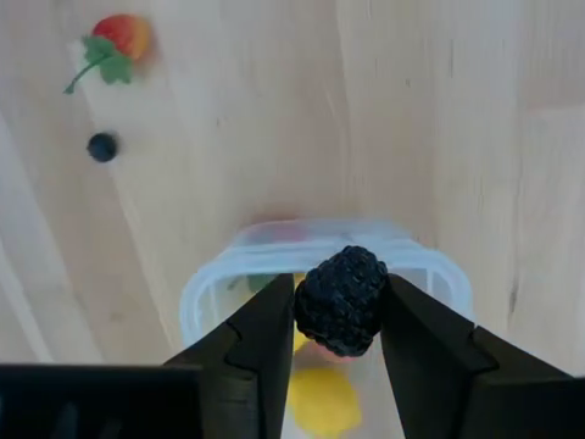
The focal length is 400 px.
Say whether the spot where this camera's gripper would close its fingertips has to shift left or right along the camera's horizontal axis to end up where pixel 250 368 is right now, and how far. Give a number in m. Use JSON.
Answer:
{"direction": "left", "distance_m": 0.018}

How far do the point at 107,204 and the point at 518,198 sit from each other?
245 mm

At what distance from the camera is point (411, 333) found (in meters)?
0.077

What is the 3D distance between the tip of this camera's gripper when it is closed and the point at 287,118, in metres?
0.133

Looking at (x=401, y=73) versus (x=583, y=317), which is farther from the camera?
(x=583, y=317)

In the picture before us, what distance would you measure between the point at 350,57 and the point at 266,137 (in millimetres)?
61

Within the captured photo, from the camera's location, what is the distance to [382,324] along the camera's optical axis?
94 mm

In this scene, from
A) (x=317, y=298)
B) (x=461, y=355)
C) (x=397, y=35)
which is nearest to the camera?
(x=461, y=355)

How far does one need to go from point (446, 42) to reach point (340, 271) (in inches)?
6.52

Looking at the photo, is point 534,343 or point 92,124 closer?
point 92,124

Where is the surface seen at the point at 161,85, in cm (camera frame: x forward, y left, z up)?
(21.1, 7.0, 7.1)

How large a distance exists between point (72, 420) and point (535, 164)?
0.839 ft

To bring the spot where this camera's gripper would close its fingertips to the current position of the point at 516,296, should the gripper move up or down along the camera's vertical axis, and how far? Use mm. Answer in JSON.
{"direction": "down", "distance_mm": 31}

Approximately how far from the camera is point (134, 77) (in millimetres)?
209

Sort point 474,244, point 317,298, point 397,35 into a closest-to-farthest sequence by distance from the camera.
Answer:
point 317,298 → point 397,35 → point 474,244

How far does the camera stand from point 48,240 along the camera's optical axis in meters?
0.241

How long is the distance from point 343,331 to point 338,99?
0.498ft

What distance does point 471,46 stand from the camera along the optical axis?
205 mm

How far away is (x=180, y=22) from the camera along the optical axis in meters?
0.200

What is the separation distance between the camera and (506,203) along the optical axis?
0.771ft

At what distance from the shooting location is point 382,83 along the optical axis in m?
0.211

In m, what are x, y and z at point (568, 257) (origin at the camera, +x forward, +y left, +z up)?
(0.248, -0.177, -0.025)

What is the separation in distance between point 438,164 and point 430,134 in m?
0.018

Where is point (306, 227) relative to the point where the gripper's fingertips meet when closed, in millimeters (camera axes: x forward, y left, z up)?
(131, 3, 15)

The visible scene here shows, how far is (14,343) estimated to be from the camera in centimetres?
26.5

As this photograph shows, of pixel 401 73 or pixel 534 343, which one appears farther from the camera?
pixel 534 343

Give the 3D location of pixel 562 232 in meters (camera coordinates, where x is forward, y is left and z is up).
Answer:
(0.242, -0.169, -0.008)
